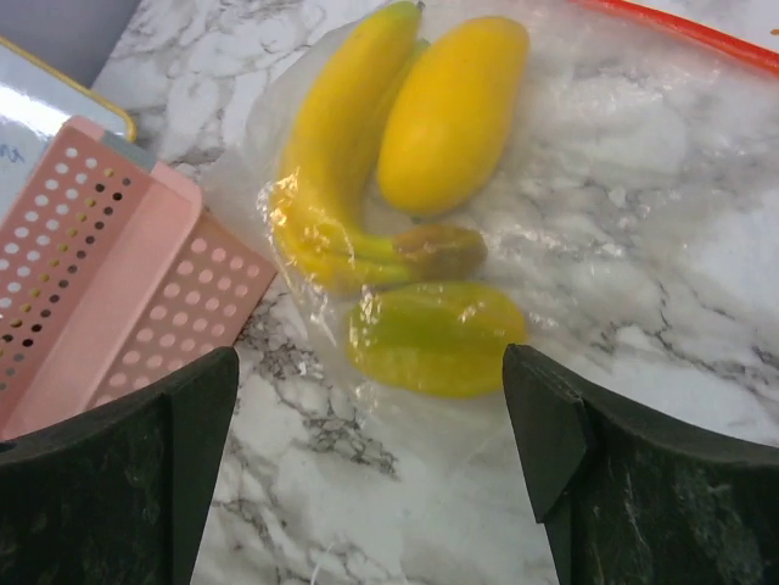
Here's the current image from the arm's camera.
**From which side should air be blown at the orange strip at <745, 51> to move it away from the photo's middle, right or left?
a) left
b) right**
a) left

**Laying a cloth over one half of the frame, right or left, which half leaves the part of the pink slotted plastic basket at <125, 283> covered?
a) left
b) right**
a) left

